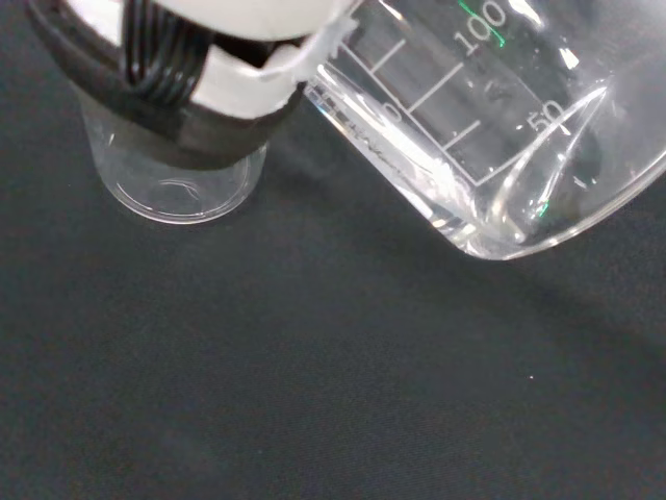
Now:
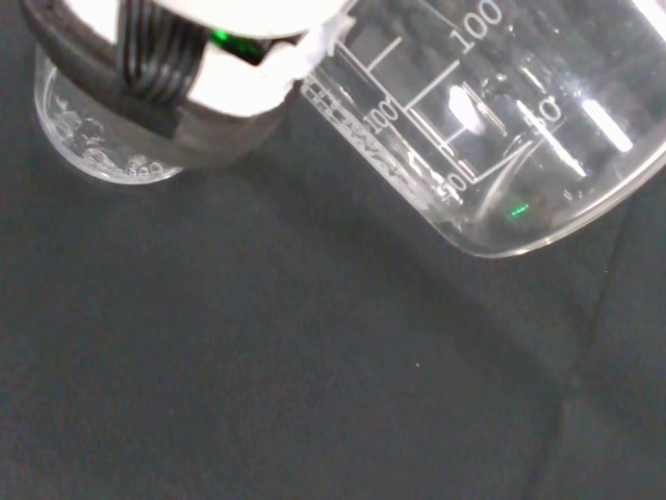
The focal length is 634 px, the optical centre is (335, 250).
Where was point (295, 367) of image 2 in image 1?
[388, 391]
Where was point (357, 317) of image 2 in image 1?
[450, 330]
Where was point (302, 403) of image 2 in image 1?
[402, 430]
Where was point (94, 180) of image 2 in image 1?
[157, 225]
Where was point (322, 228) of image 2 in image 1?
[394, 243]
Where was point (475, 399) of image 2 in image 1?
[609, 410]
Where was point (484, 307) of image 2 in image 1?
[598, 306]
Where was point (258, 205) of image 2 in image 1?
[323, 228]
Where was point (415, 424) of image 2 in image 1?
[542, 445]
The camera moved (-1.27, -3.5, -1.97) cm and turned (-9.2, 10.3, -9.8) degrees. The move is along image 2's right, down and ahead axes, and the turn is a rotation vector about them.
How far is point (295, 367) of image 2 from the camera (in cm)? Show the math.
Same point in image 1: (388, 391)
Lens distortion: small
Without the rotation = (388, 391) rotated by (9.2, -10.3, 9.8) degrees = (258, 285)
Parallax in y = 285 − 367 = -82 px
Pixels from centre = 285 − 250 = 35 px
Depth = (focal length × move down − pixels from centre × move ahead) / parallax = (634 × (-3.5) − 35 × (-1.97)) / (-82) = (-2219 − (-68.95)) / (-82) = -2150.05 / (-82) = 26.2 cm
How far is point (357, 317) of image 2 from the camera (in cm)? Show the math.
Same point in image 1: (450, 330)
Lens distortion: small
Without the rotation = (450, 330) rotated by (9.2, -10.3, 9.8) degrees = (328, 236)
Parallax in y = 236 − 317 = -81 px
Pixels from centre = 236 − 250 = -14 px
Depth = (focal length × move down − pixels from centre × move ahead) / parallax = (634 × (-3.5) − (-14) × (-1.97)) / (-81) = (-2219 − 27.58) / (-81) = -2246.58 / (-81) = 27.7 cm
